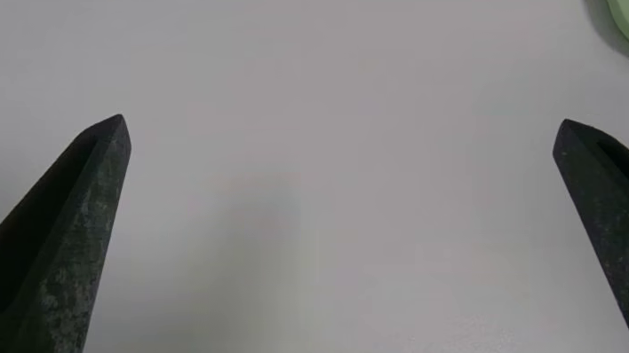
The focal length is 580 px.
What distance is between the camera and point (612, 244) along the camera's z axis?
10.3cm

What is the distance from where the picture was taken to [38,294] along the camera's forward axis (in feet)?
0.248

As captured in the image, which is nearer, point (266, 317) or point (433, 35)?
point (266, 317)

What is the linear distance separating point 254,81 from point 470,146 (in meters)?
0.110

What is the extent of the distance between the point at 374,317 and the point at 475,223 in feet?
0.207

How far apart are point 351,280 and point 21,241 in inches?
7.09

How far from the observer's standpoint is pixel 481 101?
0.927ft

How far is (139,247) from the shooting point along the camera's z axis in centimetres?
25.4

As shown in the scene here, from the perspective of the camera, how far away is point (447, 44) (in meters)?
0.294

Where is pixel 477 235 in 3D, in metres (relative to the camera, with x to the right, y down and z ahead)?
(0.073, 0.026, 0.259)

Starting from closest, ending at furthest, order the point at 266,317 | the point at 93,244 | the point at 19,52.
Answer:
the point at 93,244 → the point at 266,317 → the point at 19,52

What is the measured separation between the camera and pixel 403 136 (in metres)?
0.275

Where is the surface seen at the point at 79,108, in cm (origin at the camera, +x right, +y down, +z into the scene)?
(-11.5, -3.3, 27.7)

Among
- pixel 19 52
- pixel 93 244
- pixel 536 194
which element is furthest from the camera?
pixel 19 52

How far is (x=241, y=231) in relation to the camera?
0.845ft

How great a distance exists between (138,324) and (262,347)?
0.054 metres

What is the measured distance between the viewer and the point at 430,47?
0.293m

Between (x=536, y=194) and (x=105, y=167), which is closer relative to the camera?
(x=105, y=167)

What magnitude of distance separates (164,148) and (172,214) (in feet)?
0.108

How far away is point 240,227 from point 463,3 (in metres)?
0.167

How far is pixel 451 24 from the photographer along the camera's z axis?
0.298 meters

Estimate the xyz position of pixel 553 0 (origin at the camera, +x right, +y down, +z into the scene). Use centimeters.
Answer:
(12.8, -9.4, 30.5)

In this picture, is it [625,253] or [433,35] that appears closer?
[625,253]
